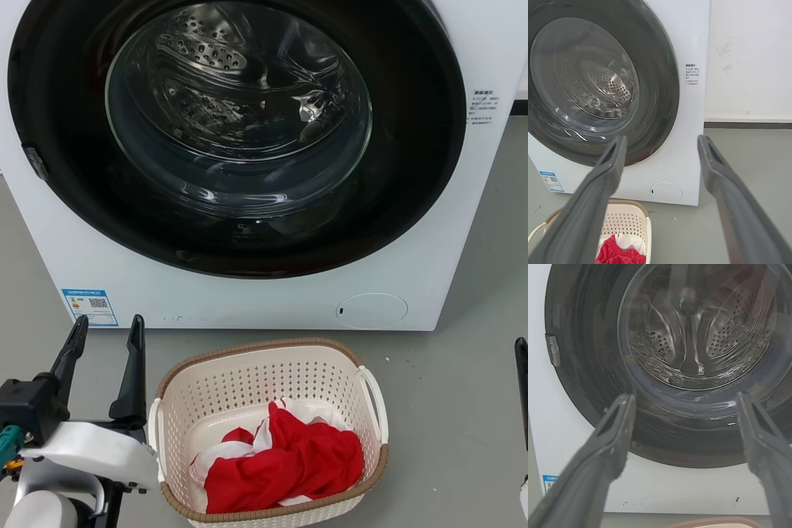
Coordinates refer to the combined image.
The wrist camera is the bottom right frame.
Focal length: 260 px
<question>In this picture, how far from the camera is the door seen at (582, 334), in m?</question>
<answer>The camera is 0.395 m from the door seen at (582, 334).</answer>
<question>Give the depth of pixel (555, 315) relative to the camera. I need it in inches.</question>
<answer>Pixel (555, 315) sits about 14.6 in away.</answer>
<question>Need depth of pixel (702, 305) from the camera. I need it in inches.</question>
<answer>Estimated at 16.9 in.</answer>
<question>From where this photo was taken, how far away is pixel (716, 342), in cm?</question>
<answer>It's roughly 46.9 cm from the lens.</answer>
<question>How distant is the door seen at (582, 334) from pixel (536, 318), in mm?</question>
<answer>75 mm</answer>
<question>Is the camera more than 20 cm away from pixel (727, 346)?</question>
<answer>yes</answer>
